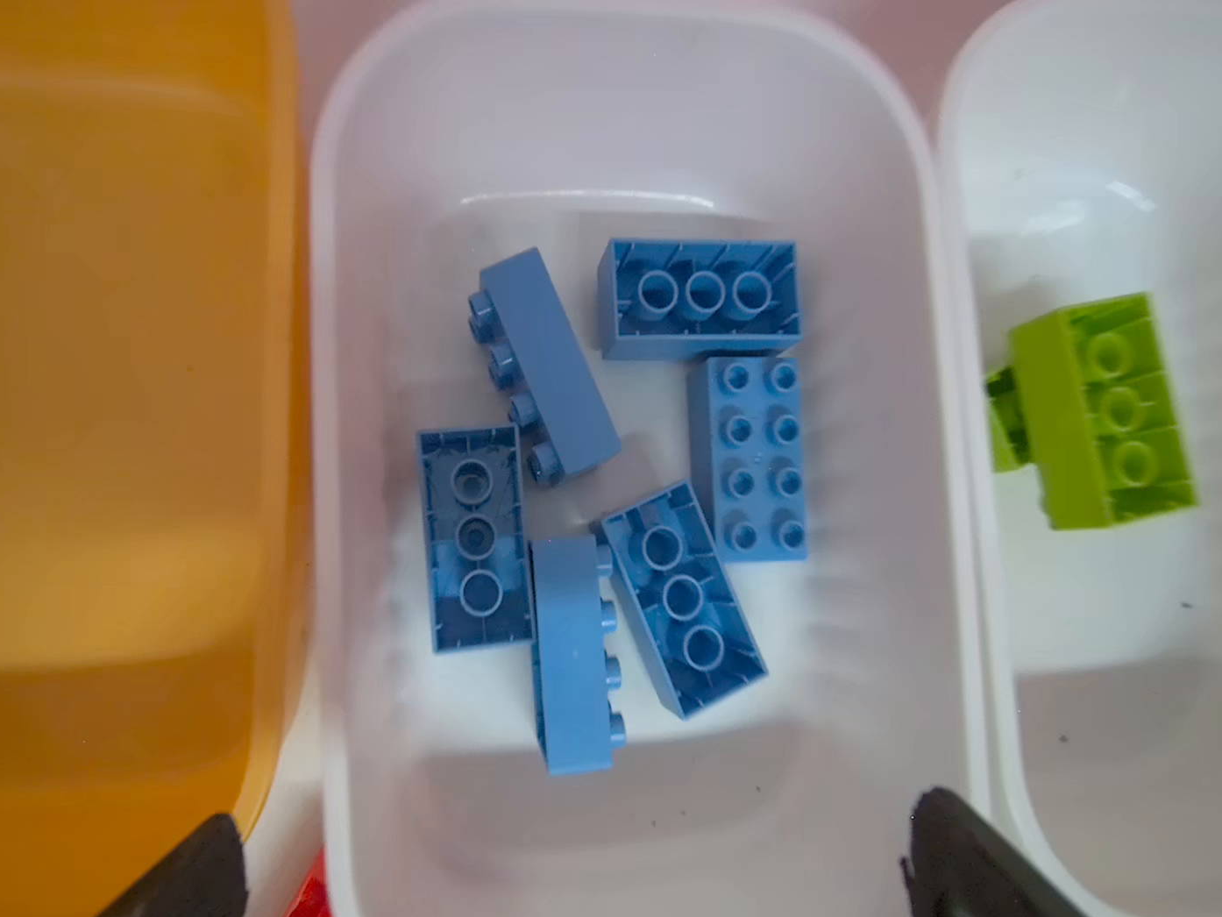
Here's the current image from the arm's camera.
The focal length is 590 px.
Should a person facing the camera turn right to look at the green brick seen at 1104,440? No.
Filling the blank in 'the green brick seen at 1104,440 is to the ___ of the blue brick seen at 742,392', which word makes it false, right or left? Left.
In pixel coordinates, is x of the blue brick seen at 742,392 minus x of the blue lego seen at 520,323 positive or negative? Positive.
